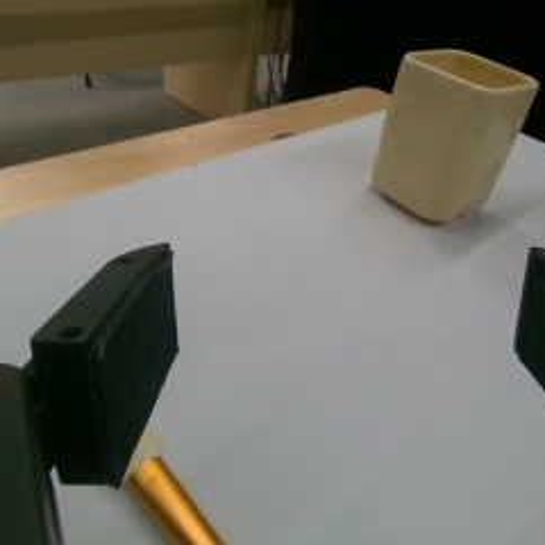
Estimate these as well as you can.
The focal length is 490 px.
### To move the makeup brush located at (157, 493) farther from the middle of the picture, which way would it have to go, right or left?
left

### If the picture were rotated 90 degrees to the left, would the cup located at (462, 96) sit above or below the makeup brush located at (157, 493)?
above

### Would the cup located at (462, 96) be cut away before the middle if you cropped the photo bit by bit from its right side?
yes

### Judging sizes from this photo as if everything were the same distance away, would you overestimate or underestimate the size of the makeup brush located at (157, 493) relative to the cup located at (462, 96)?
overestimate

### Discarding the one that sits higher in the picture, which of the makeup brush located at (157, 493) or the cup located at (462, 96) is kept?
the makeup brush

